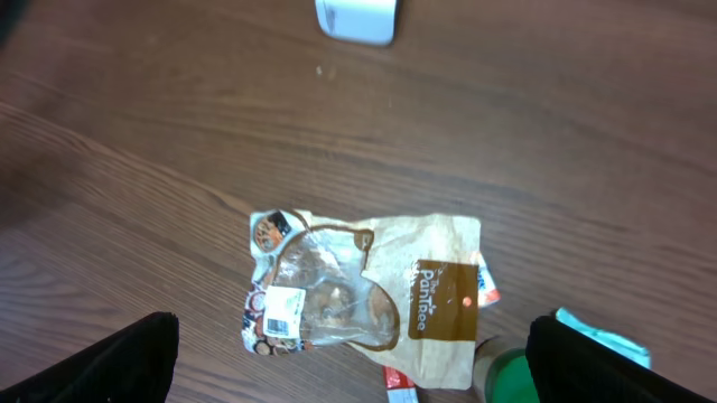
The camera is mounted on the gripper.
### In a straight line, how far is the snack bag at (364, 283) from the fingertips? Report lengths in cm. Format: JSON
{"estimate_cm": 25.6}

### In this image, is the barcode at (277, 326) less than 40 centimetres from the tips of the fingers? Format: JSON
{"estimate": true}

